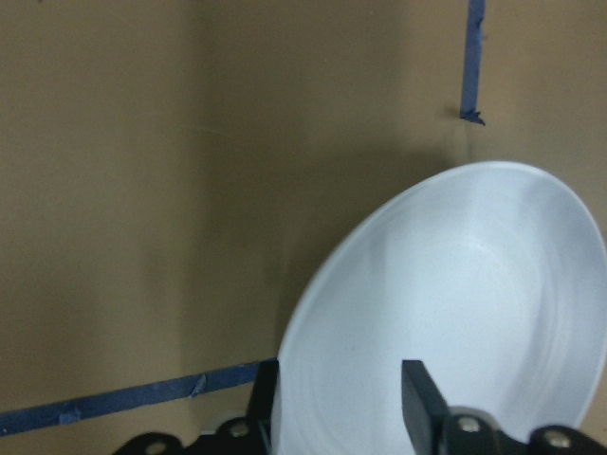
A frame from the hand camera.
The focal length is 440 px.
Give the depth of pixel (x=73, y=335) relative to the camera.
17.1 centimetres
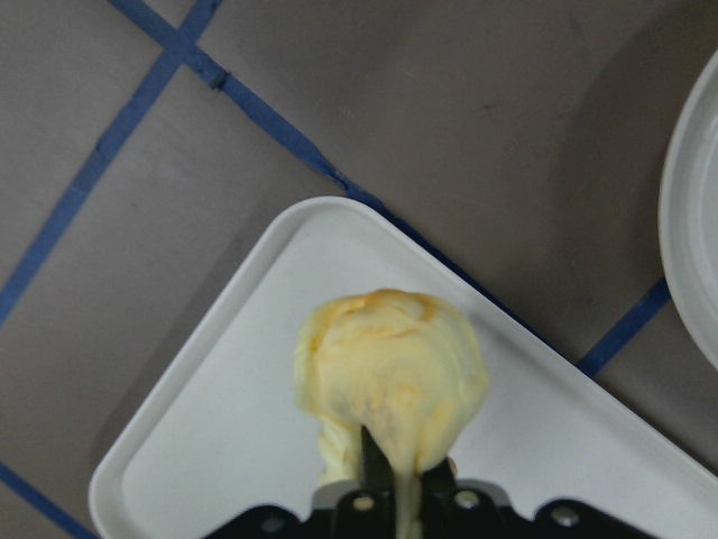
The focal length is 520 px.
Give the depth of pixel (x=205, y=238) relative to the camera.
24.7 centimetres
